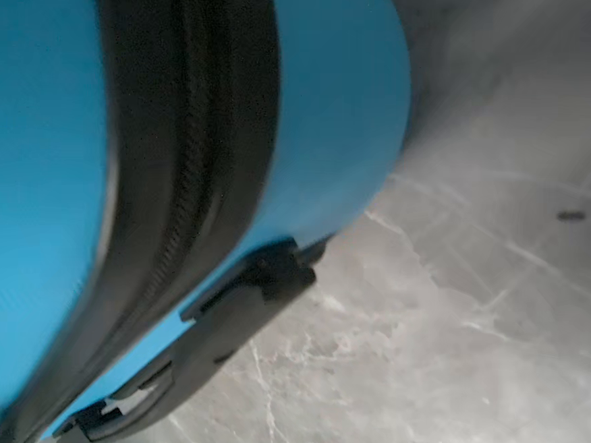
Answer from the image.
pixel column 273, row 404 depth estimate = 22.7 centimetres
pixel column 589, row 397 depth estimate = 13.8 centimetres
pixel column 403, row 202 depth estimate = 17.1 centimetres
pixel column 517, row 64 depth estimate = 14.4 centimetres
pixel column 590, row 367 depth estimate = 13.7 centimetres
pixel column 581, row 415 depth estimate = 13.9 centimetres
